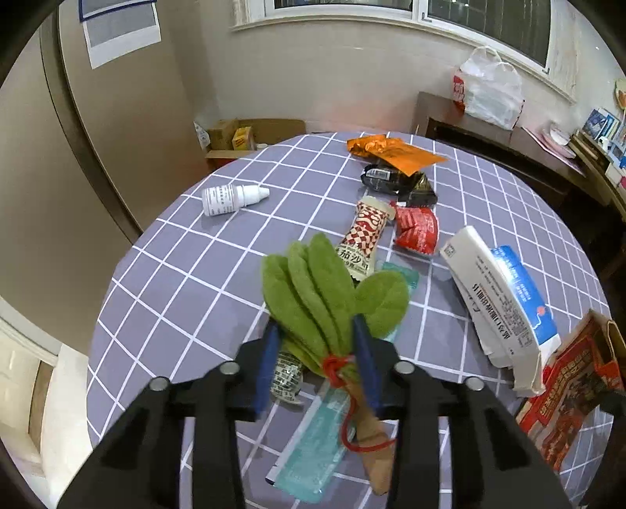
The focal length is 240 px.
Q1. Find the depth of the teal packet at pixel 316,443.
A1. 0.10 m

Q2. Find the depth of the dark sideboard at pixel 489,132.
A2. 0.51 m

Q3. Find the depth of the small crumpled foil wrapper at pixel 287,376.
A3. 0.11 m

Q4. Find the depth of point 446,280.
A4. 0.16 m

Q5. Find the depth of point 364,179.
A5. 0.21 m

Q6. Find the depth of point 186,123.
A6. 0.72 m

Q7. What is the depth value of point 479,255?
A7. 0.12 m

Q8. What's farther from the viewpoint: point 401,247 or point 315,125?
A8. point 315,125

